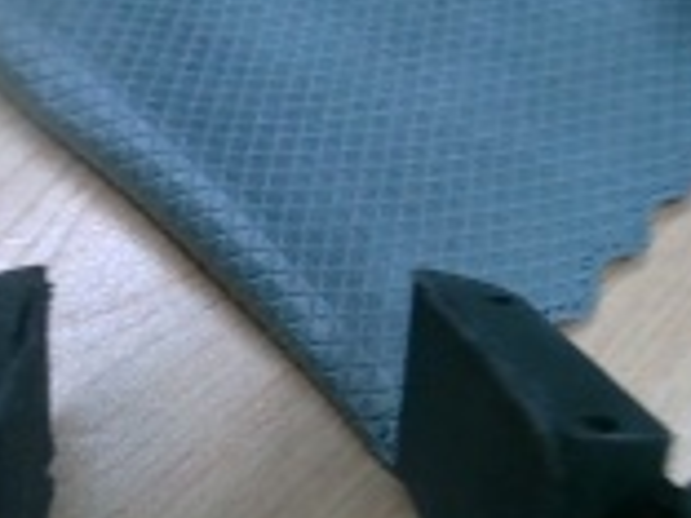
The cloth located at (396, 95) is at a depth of 6 inches.
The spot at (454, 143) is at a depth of 6 inches.
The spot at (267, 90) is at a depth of 5 inches.
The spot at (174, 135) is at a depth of 5 inches.
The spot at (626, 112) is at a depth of 6 inches.
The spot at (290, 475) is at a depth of 4 inches.
